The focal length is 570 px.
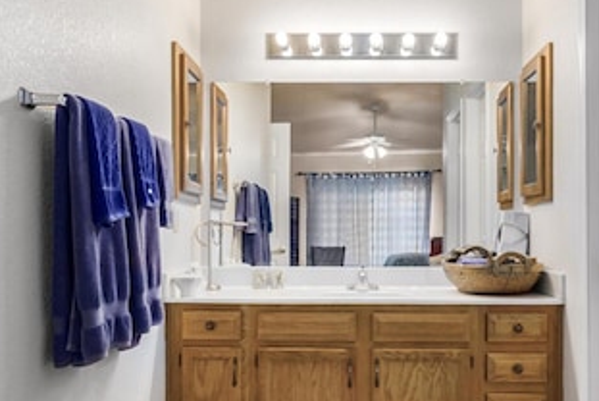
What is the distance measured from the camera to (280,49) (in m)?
3.09

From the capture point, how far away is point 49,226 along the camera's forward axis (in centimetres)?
159

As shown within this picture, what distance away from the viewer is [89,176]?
1563 millimetres

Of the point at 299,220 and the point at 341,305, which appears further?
the point at 299,220

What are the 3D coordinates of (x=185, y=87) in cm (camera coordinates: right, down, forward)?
(-51, -51, 273)

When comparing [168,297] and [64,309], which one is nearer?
[64,309]

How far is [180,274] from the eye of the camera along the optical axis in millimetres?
2606

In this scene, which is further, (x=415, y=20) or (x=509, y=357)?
(x=415, y=20)

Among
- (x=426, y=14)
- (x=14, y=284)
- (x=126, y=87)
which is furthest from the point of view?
(x=426, y=14)

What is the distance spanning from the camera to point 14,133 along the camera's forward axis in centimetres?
146

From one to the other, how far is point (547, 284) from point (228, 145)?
1.72 meters

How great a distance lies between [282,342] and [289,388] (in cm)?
20

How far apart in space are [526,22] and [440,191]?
37.2 inches

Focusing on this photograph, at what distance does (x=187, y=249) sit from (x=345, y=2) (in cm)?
150

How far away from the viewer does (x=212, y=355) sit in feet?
8.00

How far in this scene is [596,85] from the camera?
2026 mm

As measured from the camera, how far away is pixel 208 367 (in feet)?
7.99

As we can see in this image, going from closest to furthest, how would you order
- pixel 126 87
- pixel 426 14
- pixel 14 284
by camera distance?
1. pixel 14 284
2. pixel 126 87
3. pixel 426 14

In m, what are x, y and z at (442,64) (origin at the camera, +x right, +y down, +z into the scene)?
(0.76, -0.71, 3.00)

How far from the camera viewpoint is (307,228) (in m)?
3.00

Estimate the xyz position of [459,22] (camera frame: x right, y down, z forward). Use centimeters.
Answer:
(84, -92, 298)

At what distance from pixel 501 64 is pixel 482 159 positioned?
50 centimetres

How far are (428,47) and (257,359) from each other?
1806mm
